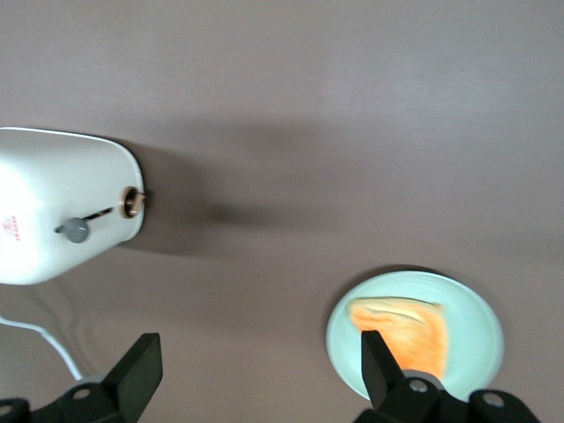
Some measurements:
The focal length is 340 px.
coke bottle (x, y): No coke bottle in view.
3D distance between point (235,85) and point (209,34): 6.2 cm.
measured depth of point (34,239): 29.7 cm.
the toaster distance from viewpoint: 30.7 cm.
